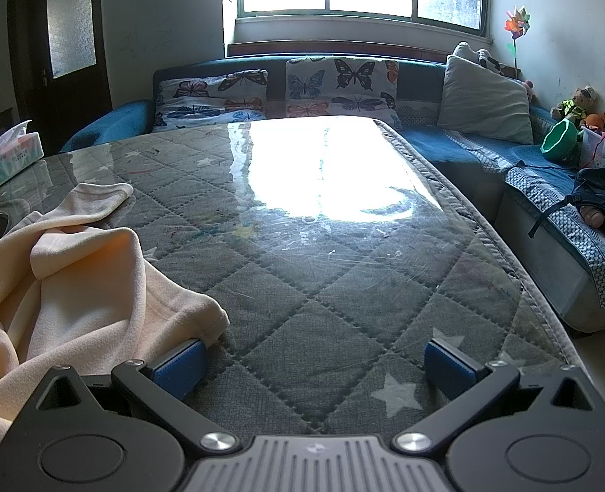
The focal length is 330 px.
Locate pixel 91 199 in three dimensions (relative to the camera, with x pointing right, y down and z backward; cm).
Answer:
(-20.6, -4.8, -27.5)

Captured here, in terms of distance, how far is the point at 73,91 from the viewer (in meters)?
1.805

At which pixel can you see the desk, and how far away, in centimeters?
(337, 163), 35.2 centimeters

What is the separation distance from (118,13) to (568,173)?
2621 mm

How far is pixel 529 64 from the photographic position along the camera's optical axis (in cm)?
170.6

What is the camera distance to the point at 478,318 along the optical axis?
0.549ft

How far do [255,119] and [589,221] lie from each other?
1504 millimetres

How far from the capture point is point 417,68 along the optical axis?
1.633 meters

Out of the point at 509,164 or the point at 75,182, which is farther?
the point at 509,164

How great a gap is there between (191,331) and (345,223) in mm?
146

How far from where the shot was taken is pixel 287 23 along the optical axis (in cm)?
208.2

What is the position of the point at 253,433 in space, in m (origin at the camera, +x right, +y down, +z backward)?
(-0.021, 0.076, -0.121)

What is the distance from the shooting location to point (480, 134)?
5.348 ft

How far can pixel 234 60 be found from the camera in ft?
5.304

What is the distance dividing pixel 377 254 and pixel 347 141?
0.241m

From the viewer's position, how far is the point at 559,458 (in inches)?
1.47

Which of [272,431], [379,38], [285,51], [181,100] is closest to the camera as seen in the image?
[272,431]

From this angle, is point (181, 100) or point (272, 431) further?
point (181, 100)
